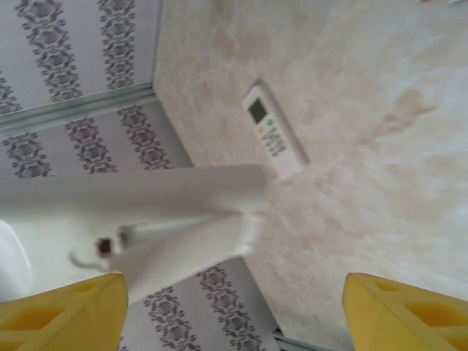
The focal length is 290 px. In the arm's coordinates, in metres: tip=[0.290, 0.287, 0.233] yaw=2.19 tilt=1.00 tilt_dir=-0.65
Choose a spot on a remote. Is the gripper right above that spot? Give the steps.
Remote: pixel (273, 130)
Spot straight below the gripper: right of the picture
Offset right in the picture: about -0.208 m
Offset up in the picture: about -0.112 m
Picture right, in the arm's axes = (cos(yaw), sin(yaw)) = (cos(2.19), sin(2.19)) = (-0.580, 0.814)
Picture up, in the arm's axes = (-sin(yaw), cos(yaw)) = (-0.814, -0.580)
Move = offset right * picture right + offset up * picture up = -0.208 * (-0.580, 0.814) + (-0.112) * (-0.814, -0.580) = (0.212, -0.104) m
Target = tip + move = (0.290, 0.287) + (0.212, -0.104) = (0.502, 0.183) m
Length of the move = sqrt(0.212^2 + (-0.104)^2) = 0.236 m
Lined up (within 0.02 m)? 0.236 >= 0.02, so no
